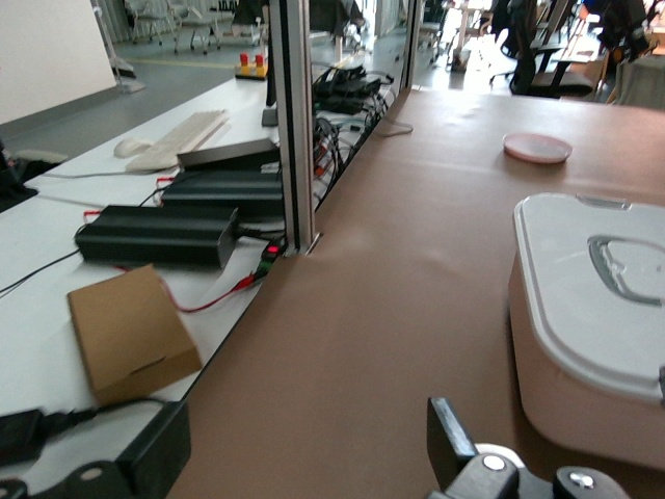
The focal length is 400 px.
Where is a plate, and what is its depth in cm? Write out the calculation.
Pixel: (543, 150)
Endpoints: (503, 142), (569, 153)
Size in the image = √((569 − 503)² + (153 − 142)²) = 67 px
Actual size ≈ 17.2 cm
Depth = focal length × actual size ÷ size in the image = 400 × 17.2 ÷ 67 = 102.7 cm
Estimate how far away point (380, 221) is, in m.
0.810
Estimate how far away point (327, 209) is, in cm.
85.0
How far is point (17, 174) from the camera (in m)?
0.899
